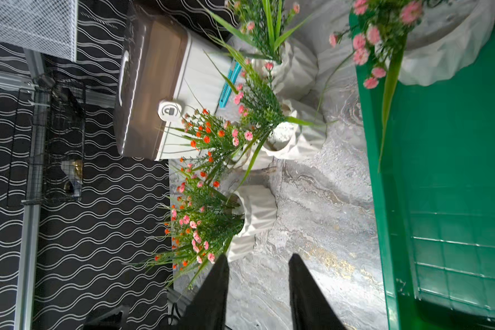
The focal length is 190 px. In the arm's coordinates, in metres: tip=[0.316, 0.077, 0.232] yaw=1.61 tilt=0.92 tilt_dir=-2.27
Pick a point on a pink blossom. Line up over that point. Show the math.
Pink blossom: at (411, 12)
Where the gripper would land: (376, 213)
Error right in the picture ~ 0.060 m
Error up in the picture ~ 0.138 m
Picture right, in the arm's axes = (cos(yaw), sin(yaw)) = (cos(1.61), sin(1.61)) = (-0.039, 0.999)
Picture up, in the arm's axes = (-sin(yaw), cos(yaw)) = (-0.999, -0.039)
Move = error right * picture right + error up * picture up = 0.060 * (-0.039, 0.999) + 0.138 * (-0.999, -0.039) = (-0.140, 0.055) m
Goal = tip + move = (0.316, 0.077) + (-0.140, 0.055) = (0.176, 0.132) m
Length of the move = sqrt((-0.140)**2 + 0.055**2) = 0.150 m
Already lined up (within 0.02 m)? 0.150 >= 0.02, so no
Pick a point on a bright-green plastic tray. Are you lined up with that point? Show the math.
Bright-green plastic tray: at (454, 184)
Where the gripper would land: (376, 213)
Error right in the picture ~ 0.076 m
Error up in the picture ~ 0.038 m
Picture right, in the arm's axes = (cos(yaw), sin(yaw)) = (cos(1.61), sin(1.61)) = (-0.039, 0.999)
Picture up, in the arm's axes = (-sin(yaw), cos(yaw)) = (-0.999, -0.039)
Move = error right * picture right + error up * picture up = 0.076 * (-0.039, 0.999) + 0.038 * (-0.999, -0.039) = (-0.041, 0.074) m
Goal = tip + move = (0.316, 0.077) + (-0.041, 0.074) = (0.275, 0.151) m
Length of the move = sqrt((-0.041)**2 + 0.074**2) = 0.085 m
Lined up (within 0.02 m)? 0.085 >= 0.02, so no
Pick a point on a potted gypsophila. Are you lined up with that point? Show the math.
Potted gypsophila: at (261, 13)
Where the gripper would land: (376, 213)
Error right in the picture ~ -0.085 m
Error up in the picture ~ 0.237 m
Picture right, in the arm's axes = (cos(yaw), sin(yaw)) = (cos(1.61), sin(1.61)) = (-0.039, 0.999)
Picture up, in the arm's axes = (-sin(yaw), cos(yaw)) = (-0.999, -0.039)
Move = error right * picture right + error up * picture up = -0.085 * (-0.039, 0.999) + 0.237 * (-0.999, -0.039) = (-0.233, -0.094) m
Goal = tip + move = (0.316, 0.077) + (-0.233, -0.094) = (0.083, -0.017) m
Length of the move = sqrt((-0.233)**2 + (-0.094)**2) = 0.251 m
Lined up (within 0.02 m)? 0.251 >= 0.02, so no
